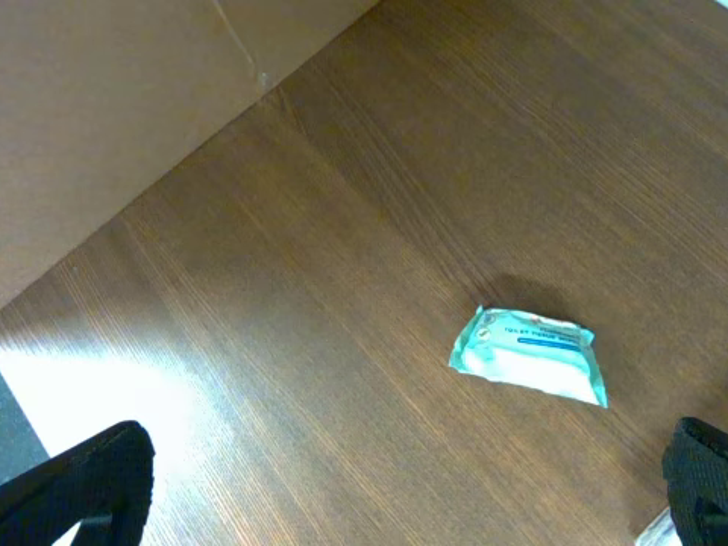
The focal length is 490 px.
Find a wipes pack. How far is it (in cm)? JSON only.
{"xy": [530, 352], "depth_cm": 38.8}
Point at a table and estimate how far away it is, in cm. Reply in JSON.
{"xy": [290, 197], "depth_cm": 50.5}
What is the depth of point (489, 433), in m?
0.420
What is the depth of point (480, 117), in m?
0.511
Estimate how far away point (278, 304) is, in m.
0.473
